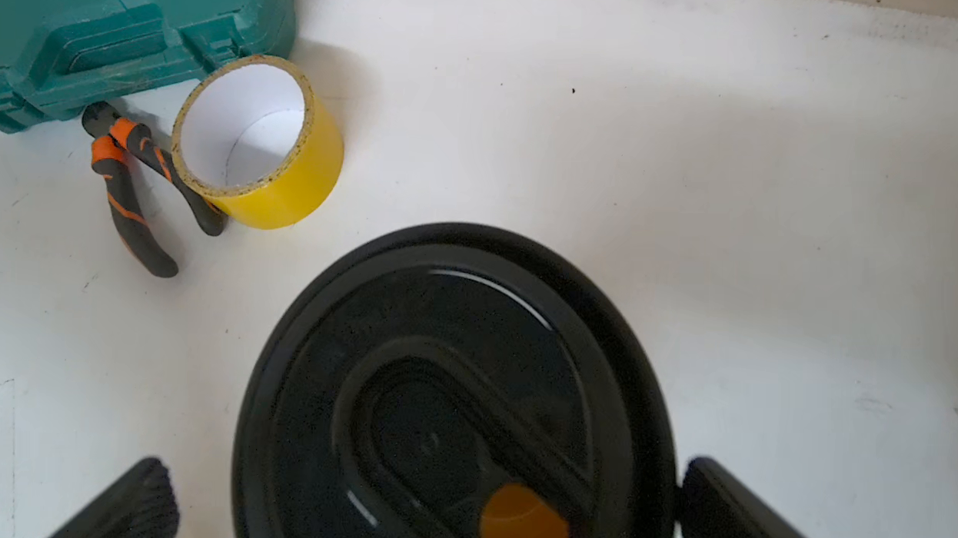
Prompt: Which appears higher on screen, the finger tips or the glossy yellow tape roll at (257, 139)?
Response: the glossy yellow tape roll at (257, 139)

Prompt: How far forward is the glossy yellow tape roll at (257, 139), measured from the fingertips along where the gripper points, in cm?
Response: 26.6cm

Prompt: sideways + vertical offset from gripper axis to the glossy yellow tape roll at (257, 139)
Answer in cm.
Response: left 11.2cm and down 3.6cm

